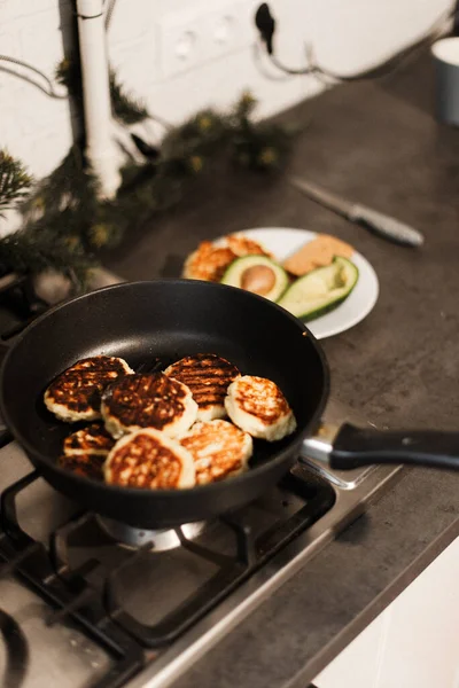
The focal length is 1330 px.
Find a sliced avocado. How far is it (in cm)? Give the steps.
Position in the image: (320, 289)
Opposite edges: (286, 310), (356, 267)
Apparent size = √((356 − 286)² + (310 − 267)²) = 82 px
Real size ≈ 8.9 cm
Distance = focal length × real size ÷ apparent size = 1330 × 8.9 ÷ 82 = 144.4 cm
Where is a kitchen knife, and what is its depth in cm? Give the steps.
Position in the image: (362, 215)
Opposite edges: (289, 180), (422, 243)
Apparent size = √((422 − 289)² + (243 − 180)²) = 147 px
Real size ≈ 17.6 cm
Distance = focal length × real size ÷ apparent size = 1330 × 17.6 ÷ 147 = 159.2 cm
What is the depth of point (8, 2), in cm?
138.9
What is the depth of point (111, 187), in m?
1.55
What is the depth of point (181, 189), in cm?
164.2
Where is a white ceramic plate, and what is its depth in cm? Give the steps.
Position in the image: (354, 299)
Opposite edges: (261, 227), (365, 317)
Apparent size = √((365 − 261)² + (317 − 227)²) = 138 px
Real size ≈ 15.2 cm
Distance = focal length × real size ÷ apparent size = 1330 × 15.2 ÷ 138 = 146.5 cm
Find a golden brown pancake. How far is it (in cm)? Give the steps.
Position in the image: (148, 405)
Opposite edges: (102, 405), (196, 405)
Apparent size = 196 − 102 = 94 px
Real size ≈ 8.4 cm
Distance = focal length × real size ÷ apparent size = 1330 × 8.4 ÷ 94 = 118.9 cm
